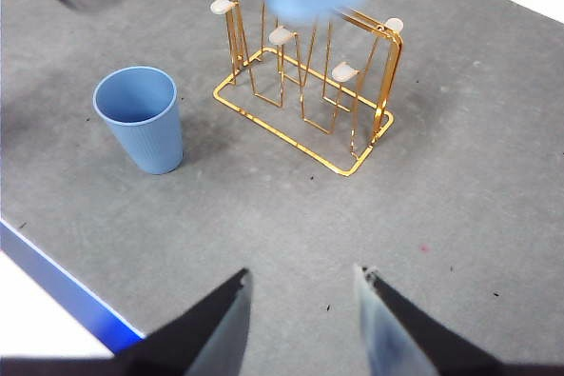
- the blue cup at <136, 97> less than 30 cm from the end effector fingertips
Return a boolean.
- false
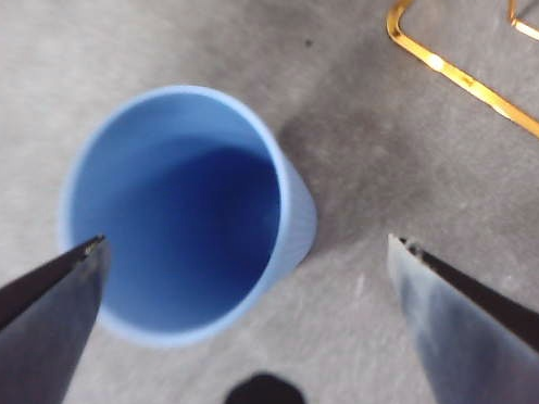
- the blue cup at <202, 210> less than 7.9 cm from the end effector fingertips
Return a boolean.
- false
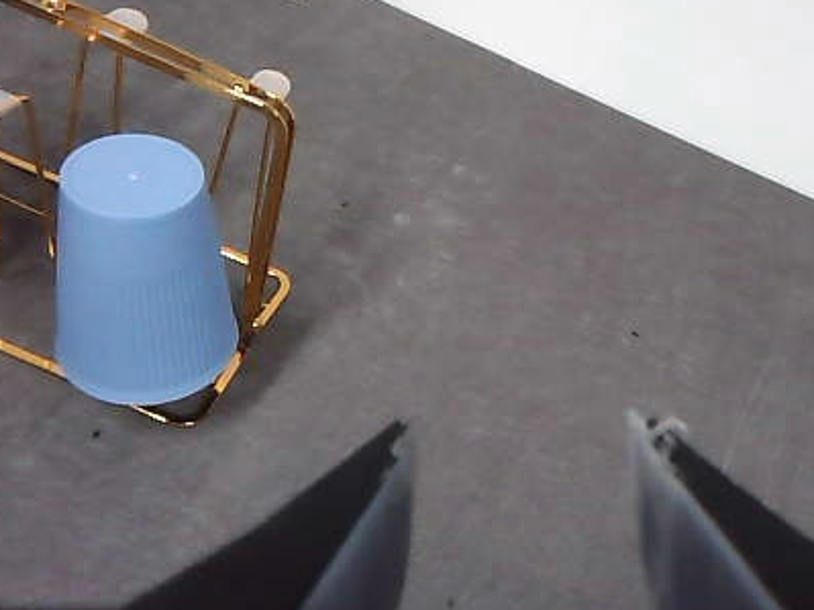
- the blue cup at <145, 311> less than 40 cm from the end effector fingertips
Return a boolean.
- true
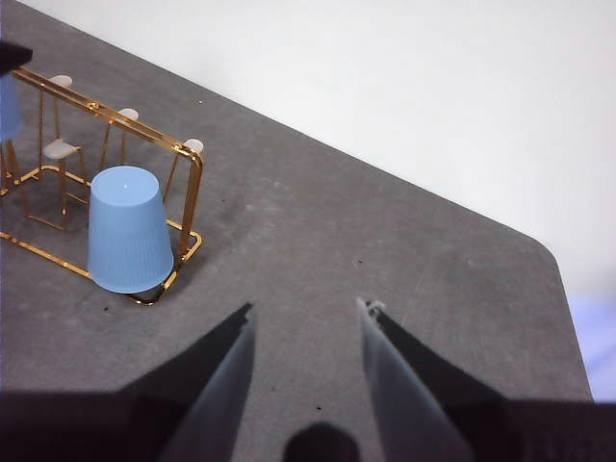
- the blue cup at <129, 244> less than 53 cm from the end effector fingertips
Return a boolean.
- true
